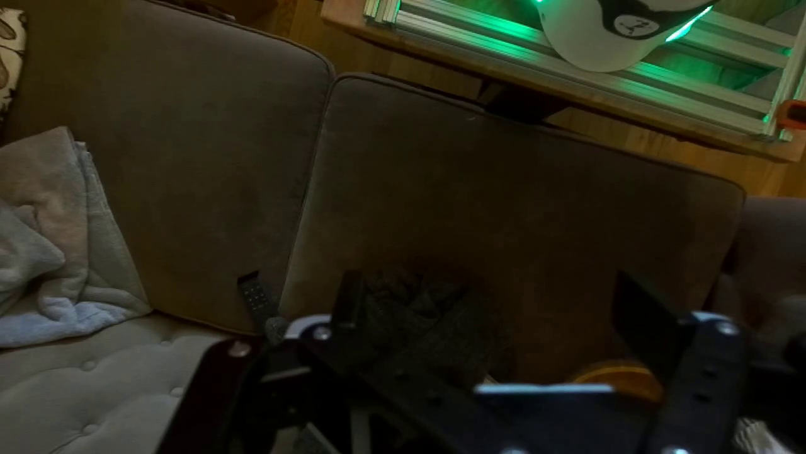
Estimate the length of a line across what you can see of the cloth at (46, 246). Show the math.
True span ≈ 37.0 cm
Edge pixels: (11, 144), (78, 336)
Apparent span = √((78 - 11)² + (336 - 144)²) = 203 px
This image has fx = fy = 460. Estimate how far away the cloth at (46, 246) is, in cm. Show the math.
Distance = focal length · true span / apparent span = 460 · 37.0 / 203 = 83.8 cm
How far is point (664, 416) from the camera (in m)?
0.078
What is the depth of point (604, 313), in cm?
84.3
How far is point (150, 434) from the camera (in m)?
0.688
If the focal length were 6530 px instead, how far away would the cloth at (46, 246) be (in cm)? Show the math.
Distance = focal length · true span / apparent span = 6530 · 37.0 / 203 = 1190.2 cm
